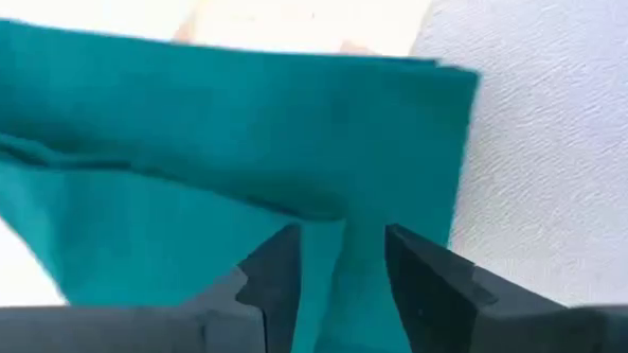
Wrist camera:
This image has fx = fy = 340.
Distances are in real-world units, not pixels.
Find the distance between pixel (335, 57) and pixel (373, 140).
32 mm.
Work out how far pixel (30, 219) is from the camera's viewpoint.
154 mm.
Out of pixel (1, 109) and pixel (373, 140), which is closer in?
Pixel (373, 140).
